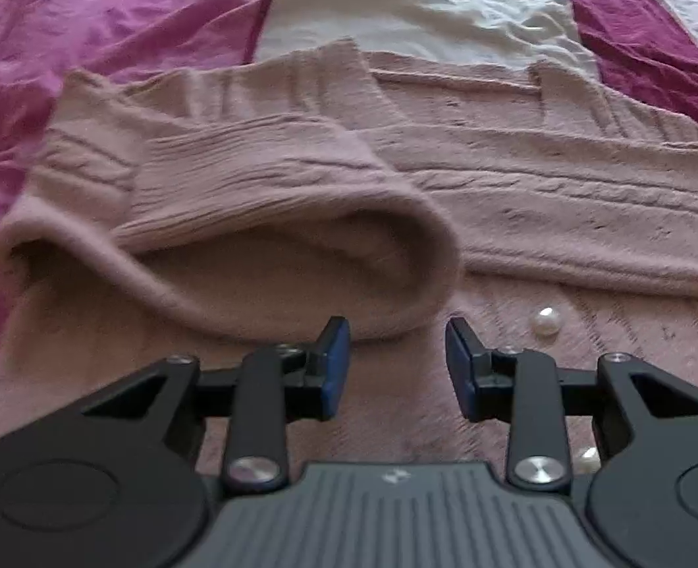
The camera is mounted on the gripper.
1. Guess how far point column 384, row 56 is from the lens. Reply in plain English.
Along the camera's viewing axis, point column 384, row 56 is 33.0 cm out.
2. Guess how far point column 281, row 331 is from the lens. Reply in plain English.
Along the camera's viewing axis, point column 281, row 331 is 19.2 cm out.
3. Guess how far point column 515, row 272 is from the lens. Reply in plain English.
Along the camera's viewing axis, point column 515, row 272 is 22.0 cm out.
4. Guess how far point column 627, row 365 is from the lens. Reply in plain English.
Along the camera's viewing axis, point column 627, row 365 is 8.6 cm out.
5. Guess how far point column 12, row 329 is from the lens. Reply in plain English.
Along the camera's viewing axis, point column 12, row 329 is 16.9 cm out.
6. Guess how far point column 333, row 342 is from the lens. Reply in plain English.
Along the camera's viewing axis, point column 333, row 342 is 12.0 cm out.
